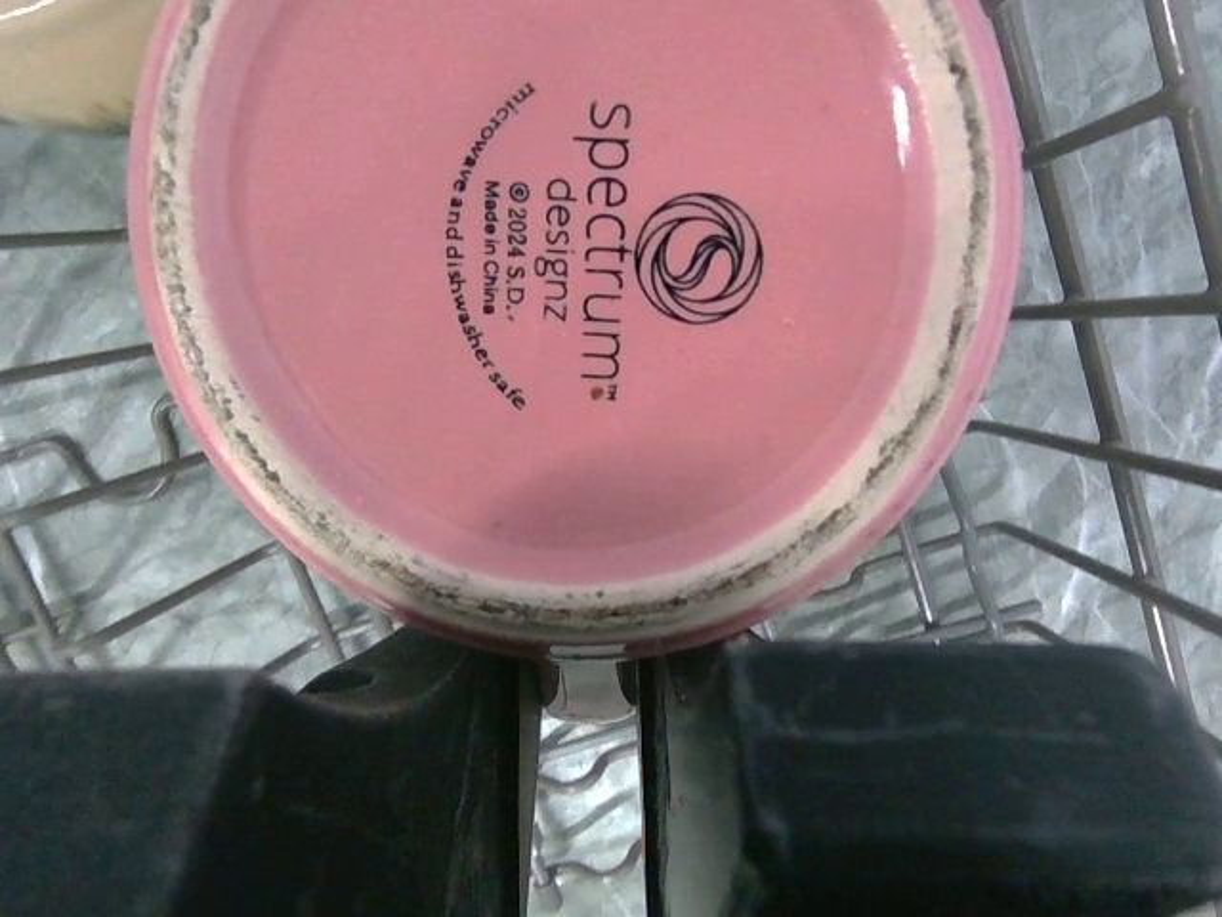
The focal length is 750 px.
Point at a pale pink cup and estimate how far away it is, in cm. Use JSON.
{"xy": [579, 319], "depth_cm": 7.4}
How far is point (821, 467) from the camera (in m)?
0.074
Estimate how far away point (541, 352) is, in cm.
7.4
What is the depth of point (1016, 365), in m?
0.205
